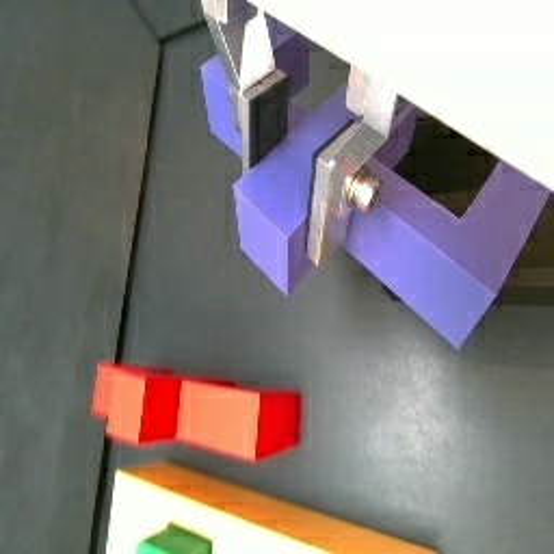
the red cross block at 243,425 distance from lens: 21 centimetres
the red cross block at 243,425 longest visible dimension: 9 centimetres
